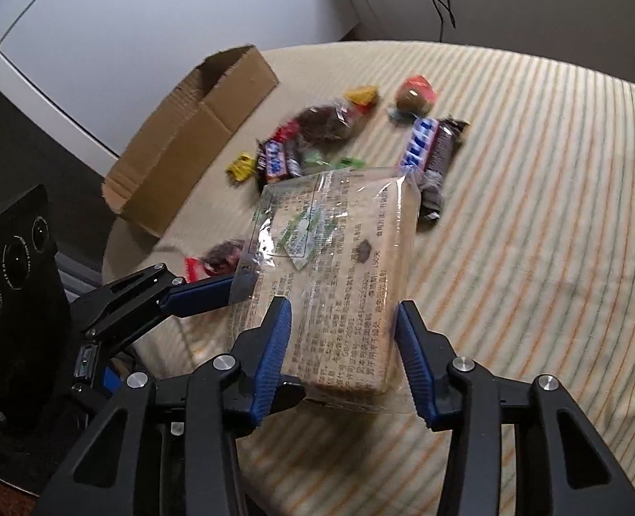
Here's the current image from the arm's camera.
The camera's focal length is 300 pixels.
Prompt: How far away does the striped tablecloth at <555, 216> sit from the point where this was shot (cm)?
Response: 13.1 centimeters

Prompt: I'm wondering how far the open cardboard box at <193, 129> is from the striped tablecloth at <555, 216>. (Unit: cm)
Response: 33.1 centimeters

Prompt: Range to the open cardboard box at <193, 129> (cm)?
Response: 28.1 centimeters

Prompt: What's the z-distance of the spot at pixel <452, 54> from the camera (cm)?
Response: 21.8 centimeters

